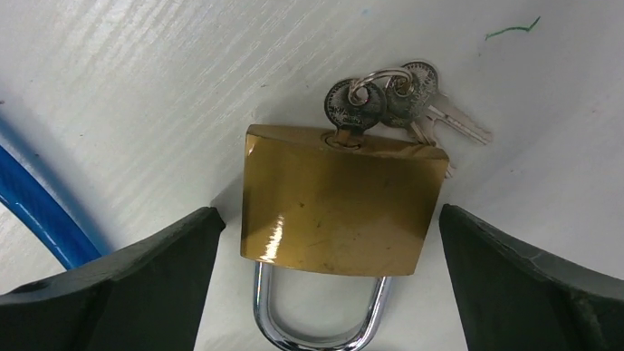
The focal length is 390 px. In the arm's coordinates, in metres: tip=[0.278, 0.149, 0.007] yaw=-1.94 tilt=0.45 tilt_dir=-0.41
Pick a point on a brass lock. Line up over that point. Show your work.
Brass lock: at (339, 201)
Spot straight below the gripper: (329, 213)
Gap right in the picture ≈ 0.004 m
Gap up in the picture ≈ 0.012 m
Picture right, in the arm's axes = (cos(yaw), sin(yaw)) = (cos(-1.94), sin(-1.94)) = (-0.361, -0.933)
Picture up, in the arm's axes = (-sin(yaw), cos(yaw)) = (0.933, -0.361)
Move = gap right × picture right + gap up × picture up = 0.004 × (-0.361, -0.933) + 0.012 × (0.933, -0.361) = (0.010, -0.008) m
Goal = tip + move = (0.278, 0.149) + (0.010, -0.008) = (0.288, 0.141) m
Distance to move = √(0.010² + (-0.008)²) = 0.013 m
Lined up before moving (within 0.02 m)? 0.013 < 0.02, so yes
